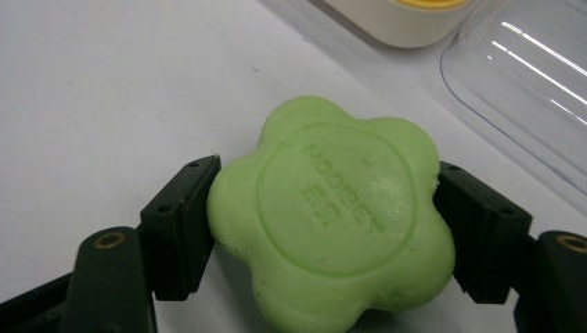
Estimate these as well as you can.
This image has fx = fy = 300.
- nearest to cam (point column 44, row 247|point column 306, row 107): point column 306, row 107
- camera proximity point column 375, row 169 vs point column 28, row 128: point column 375, row 169
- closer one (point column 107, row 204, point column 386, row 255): point column 386, row 255
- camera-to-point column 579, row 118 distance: 4.8 inches
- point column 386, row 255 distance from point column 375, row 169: 0.7 inches
